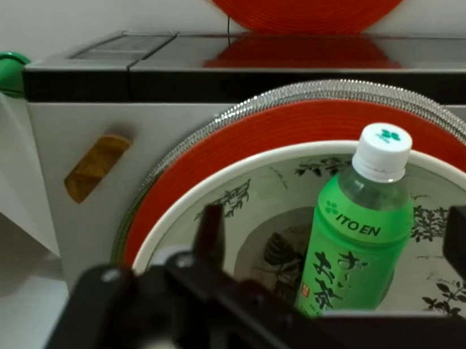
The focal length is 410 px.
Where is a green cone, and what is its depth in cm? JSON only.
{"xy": [8, 75], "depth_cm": 59.3}
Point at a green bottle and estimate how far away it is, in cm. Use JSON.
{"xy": [359, 242], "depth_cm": 25.3}
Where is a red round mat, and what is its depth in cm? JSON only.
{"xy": [258, 123], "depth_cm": 32.8}
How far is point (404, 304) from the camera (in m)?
0.387
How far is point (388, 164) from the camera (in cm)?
23.8
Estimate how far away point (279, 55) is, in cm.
39.5
